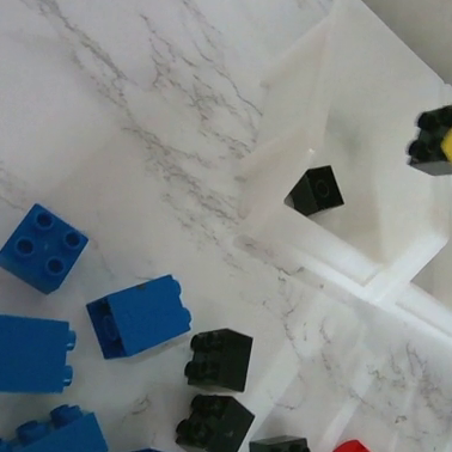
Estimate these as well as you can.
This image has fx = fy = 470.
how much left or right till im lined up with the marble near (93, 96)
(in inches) 3.1 to the left
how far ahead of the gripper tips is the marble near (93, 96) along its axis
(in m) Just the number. 0.222
